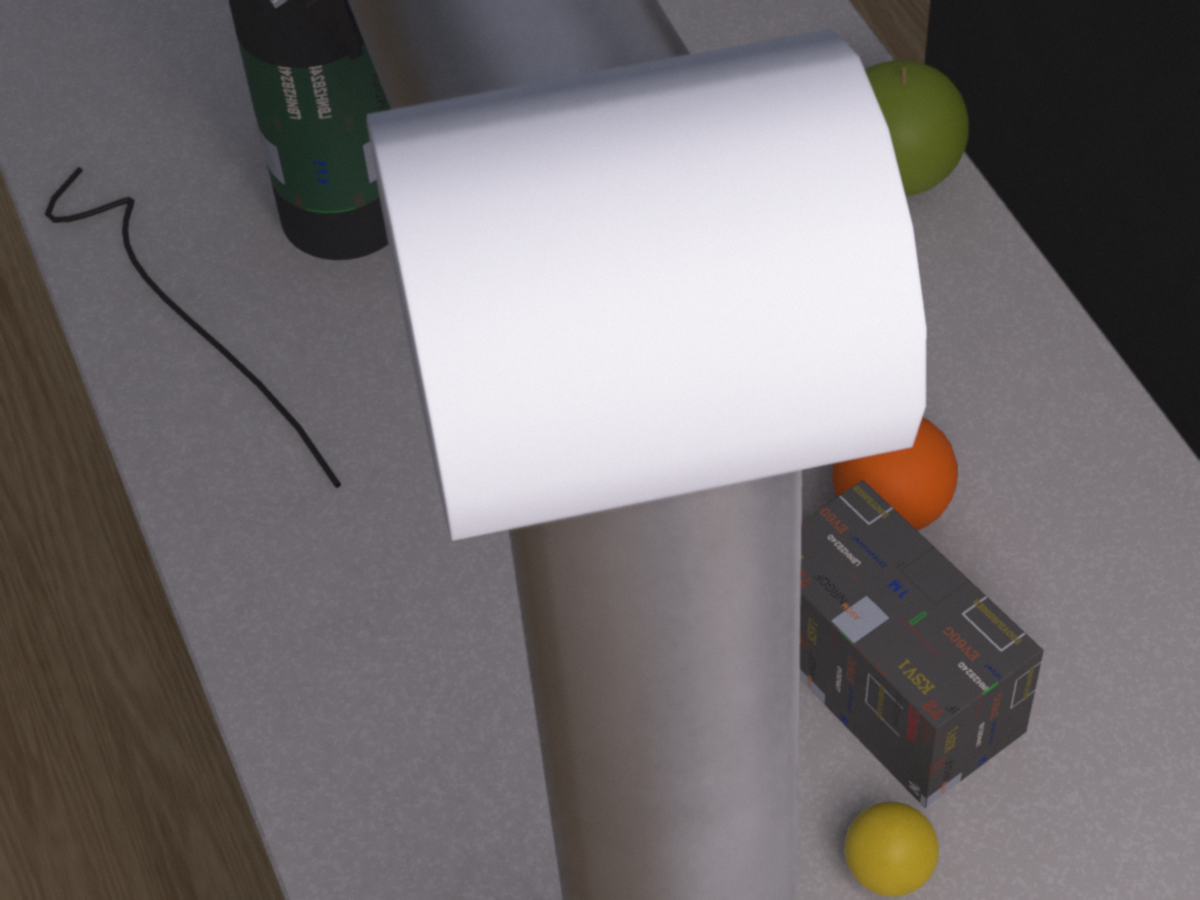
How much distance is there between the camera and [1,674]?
2.159 meters

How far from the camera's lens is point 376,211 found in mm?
1270

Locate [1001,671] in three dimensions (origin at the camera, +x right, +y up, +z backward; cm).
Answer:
(18.1, -10.0, -102.1)

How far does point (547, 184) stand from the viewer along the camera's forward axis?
429 mm

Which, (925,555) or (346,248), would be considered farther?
(346,248)

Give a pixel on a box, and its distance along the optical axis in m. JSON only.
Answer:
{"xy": [908, 646], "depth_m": 1.032}

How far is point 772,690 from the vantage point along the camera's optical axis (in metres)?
0.547

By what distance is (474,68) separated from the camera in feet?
1.603

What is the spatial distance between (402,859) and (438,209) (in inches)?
26.90

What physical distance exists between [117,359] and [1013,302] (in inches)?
19.57

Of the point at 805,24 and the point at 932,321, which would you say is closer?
the point at 932,321

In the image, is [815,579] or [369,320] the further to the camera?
[369,320]

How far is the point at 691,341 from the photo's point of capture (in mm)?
430

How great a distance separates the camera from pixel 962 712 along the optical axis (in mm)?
1013

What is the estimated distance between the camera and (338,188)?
1.244 metres

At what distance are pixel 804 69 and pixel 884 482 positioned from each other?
68.8 centimetres

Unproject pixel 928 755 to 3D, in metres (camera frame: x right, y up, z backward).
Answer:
(0.150, -0.139, -1.029)

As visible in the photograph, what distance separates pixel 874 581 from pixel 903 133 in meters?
0.307
